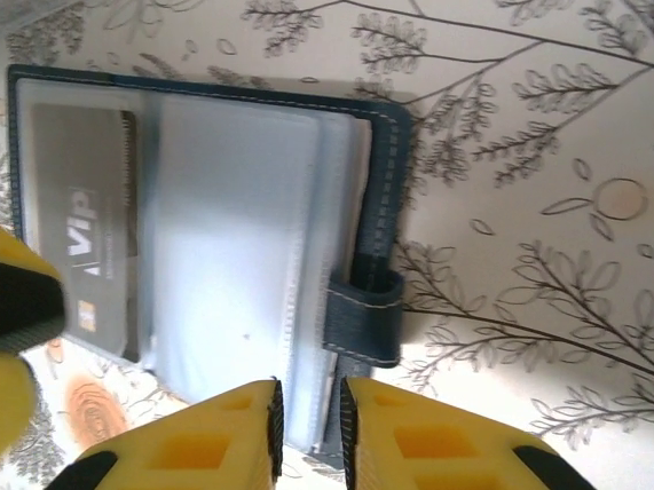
Q: Is there more horizontal room between the grey card @ (x=86, y=252) and the right edge of the photo than between it and the left edge?
A: yes
Q: Which side of the grey card @ (x=86, y=252) would I tap, left or right as seen in the image, to move it farther from the closing strap @ (x=363, y=315)?
A: right
